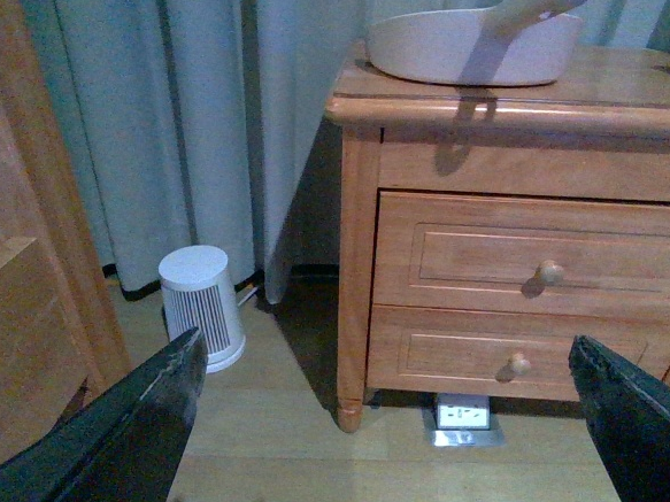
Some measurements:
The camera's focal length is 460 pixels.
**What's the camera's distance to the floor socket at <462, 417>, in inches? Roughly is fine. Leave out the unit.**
26

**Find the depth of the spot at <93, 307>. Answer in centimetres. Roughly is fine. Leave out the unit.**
53

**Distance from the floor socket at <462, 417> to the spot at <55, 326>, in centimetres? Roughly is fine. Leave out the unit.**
53

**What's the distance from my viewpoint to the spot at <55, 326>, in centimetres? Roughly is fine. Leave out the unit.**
47

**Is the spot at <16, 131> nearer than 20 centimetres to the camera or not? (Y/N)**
N

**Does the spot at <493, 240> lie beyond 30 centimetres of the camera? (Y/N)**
Y

